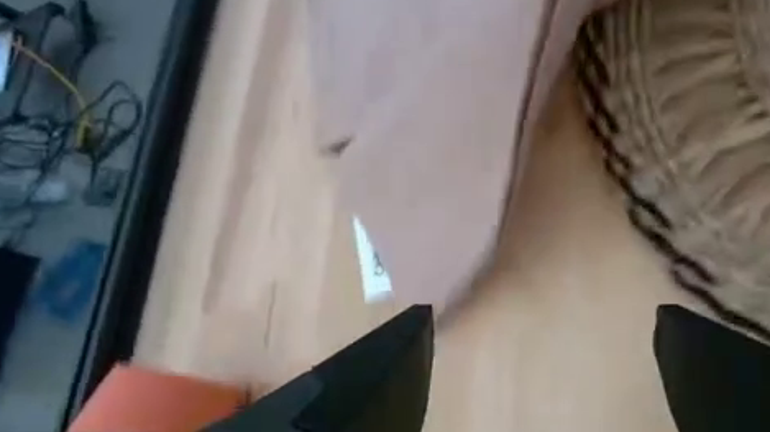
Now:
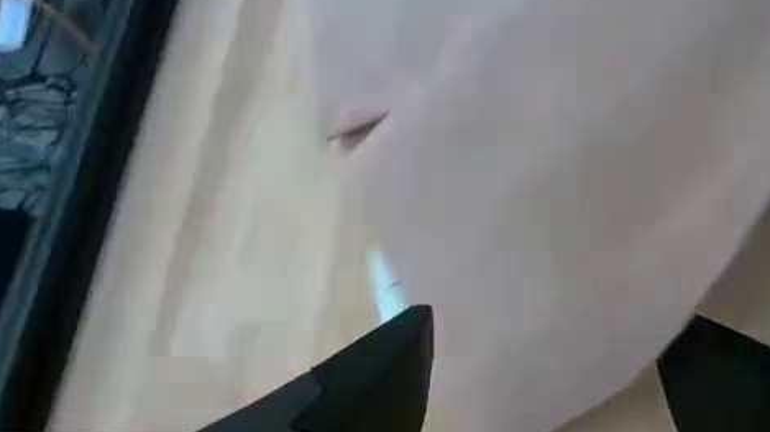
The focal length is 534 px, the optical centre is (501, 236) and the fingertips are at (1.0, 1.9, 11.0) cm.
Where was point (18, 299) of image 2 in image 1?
[103, 282]
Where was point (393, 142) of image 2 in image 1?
[361, 151]
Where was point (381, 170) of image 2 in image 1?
[355, 169]
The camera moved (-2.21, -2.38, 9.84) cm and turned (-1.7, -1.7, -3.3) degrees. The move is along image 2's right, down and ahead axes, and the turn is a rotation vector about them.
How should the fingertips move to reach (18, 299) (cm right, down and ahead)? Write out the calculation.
In image 1: (103, 282)
Lens distortion: small
Without the rotation = (103, 282) rotated by (1.7, 1.7, 3.3) degrees = (126, 243)
Parallax in x = 126 - 18 = 108 px
Pixels from centre = 126 - 501 = -375 px
Depth = (focal length × move right - pixels from centre × move ahead) / parallax = (534 × (-2.21) - (-375) × 9.84) / 108 = (-1180.14 - (-3690)) / 108 = 2509.86 / 108 = 23.2 cm
Right of the camera ≈ -21.3 cm
Down from the camera ≈ 2.8 cm
From the fingertips = (right, down, depth) - fingertips = (-21.3, 2.8, 23.2) - (1.0, 1.9, 11.0) = (-22.3, 0.9, 12.2) cm
Between the fingers? no
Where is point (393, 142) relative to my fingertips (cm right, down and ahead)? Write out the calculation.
In image 1: (361, 151)
Lens distortion: small, but the point shifts too little to triangulate reliably
Depth by eye ≈ 17.6 cm
Right of the camera = (x - centre x) × depth / focal length = (393 - 501) × 17.6 / 534 = -3.6 cm
Down from the camera = (y - centre y) × depth / focal length = (142 - 236) × 17.6 / 534 = -3.1 cm
From the fingertips = (right, down, depth) - fingertips = (-3.6, -3.1, 17.6) - (1.0, 1.9, 11.0) = (-4.6, -5.0, 6.6) cm
Between the fingers? no
